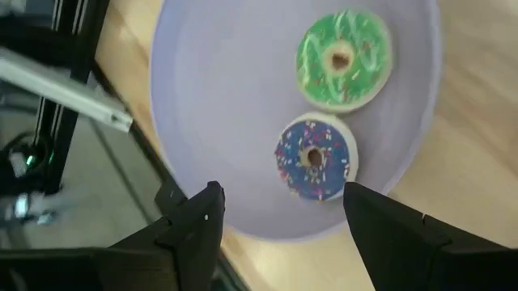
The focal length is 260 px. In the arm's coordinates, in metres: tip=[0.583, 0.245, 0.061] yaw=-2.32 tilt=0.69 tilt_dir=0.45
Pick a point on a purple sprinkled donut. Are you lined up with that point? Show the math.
Purple sprinkled donut: at (312, 158)
Spot straight below the gripper: (326, 173)
Offset right in the image ≈ -0.008 m
Offset up in the image ≈ 0.007 m
Image right, in the arm's axes = (cos(yaw), sin(yaw)) = (cos(-2.32), sin(-2.32)) = (-0.681, -0.732)
Image up, in the arm's axes = (-sin(yaw), cos(yaw)) = (0.732, -0.681)
Move = offset right × image right + offset up × image up = -0.008 × (-0.681, -0.732) + 0.007 × (0.732, -0.681) = (0.011, 0.001) m
New position = tip + move = (0.583, 0.245) + (0.011, 0.001) = (0.594, 0.246) m
Length of the move = √(0.011² + 0.001²) = 0.011 m
Lined up (within 0.02 m)? 0.011 < 0.02, so yes
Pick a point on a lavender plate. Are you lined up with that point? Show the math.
Lavender plate: at (218, 138)
Spot straight below the gripper: (326, 173)
Offset right in the image ≈ -0.087 m
Offset up in the image ≈ 0.014 m
Image right, in the arm's axes = (cos(yaw), sin(yaw)) = (cos(-2.32), sin(-2.32)) = (-0.681, -0.732)
Image up, in the arm's axes = (-sin(yaw), cos(yaw)) = (0.732, -0.681)
Move = offset right × image right + offset up × image up = -0.087 × (-0.681, -0.732) + 0.014 × (0.732, -0.681) = (0.069, 0.054) m
New position = tip + move = (0.583, 0.245) + (0.069, 0.054) = (0.652, 0.299) m
Length of the move = √(0.069² + 0.054²) = 0.088 m
Lined up (within 0.02 m)? 0.088 ≥ 0.02, so no
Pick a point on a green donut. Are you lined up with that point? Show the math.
Green donut: at (344, 59)
Spot straight below the gripper: (326, 173)
Offset right in the image ≈ 0.007 m
Offset up in the image ≈ 0.060 m
Image right, in the arm's axes = (cos(yaw), sin(yaw)) = (cos(-2.32), sin(-2.32)) = (-0.681, -0.732)
Image up, in the arm's axes = (-sin(yaw), cos(yaw)) = (0.732, -0.681)
Move = offset right × image right + offset up × image up = 0.007 × (-0.681, -0.732) + 0.060 × (0.732, -0.681) = (0.039, -0.046) m
New position = tip + move = (0.583, 0.245) + (0.039, -0.046) = (0.622, 0.199) m
Length of the move = √(0.039² + (-0.046)²) = 0.060 m
Lined up (within 0.02 m)? 0.060 ≥ 0.02, so no
